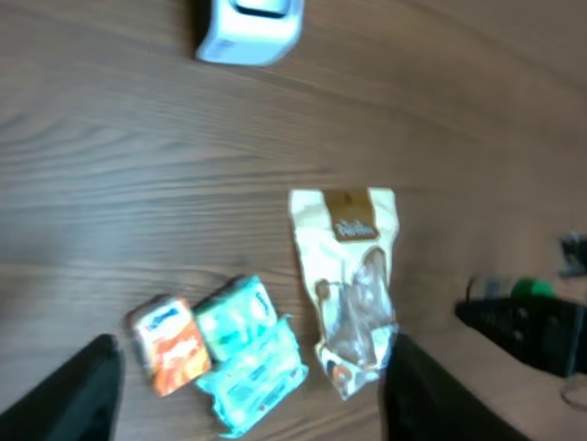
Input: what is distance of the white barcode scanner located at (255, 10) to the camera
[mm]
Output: 385
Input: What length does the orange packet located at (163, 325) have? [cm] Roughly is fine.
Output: 8
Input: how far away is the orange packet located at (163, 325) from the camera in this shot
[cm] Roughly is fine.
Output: 36
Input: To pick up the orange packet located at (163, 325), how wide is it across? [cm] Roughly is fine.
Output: 5
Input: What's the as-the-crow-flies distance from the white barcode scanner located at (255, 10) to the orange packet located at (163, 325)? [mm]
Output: 295
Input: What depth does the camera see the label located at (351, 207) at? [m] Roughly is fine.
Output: 0.50
